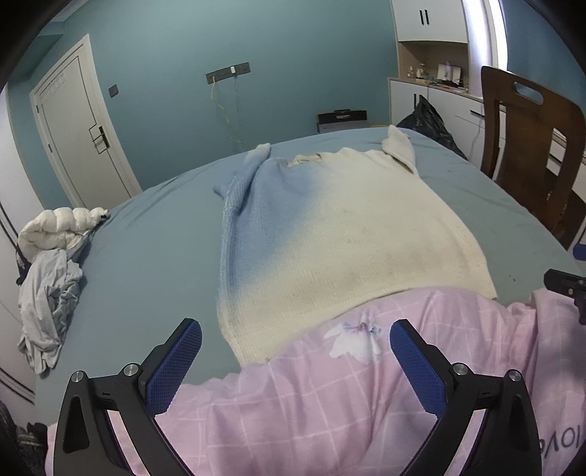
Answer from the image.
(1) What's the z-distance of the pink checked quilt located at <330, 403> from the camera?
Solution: 17.5 centimetres
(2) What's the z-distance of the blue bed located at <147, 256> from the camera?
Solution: 53.5 centimetres
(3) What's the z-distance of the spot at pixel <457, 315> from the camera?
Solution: 20.1 centimetres
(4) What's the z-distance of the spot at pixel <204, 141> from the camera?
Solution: 153.7 centimetres
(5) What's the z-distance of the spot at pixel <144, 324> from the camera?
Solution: 38.4 centimetres
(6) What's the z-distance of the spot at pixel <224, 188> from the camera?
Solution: 68.9 centimetres
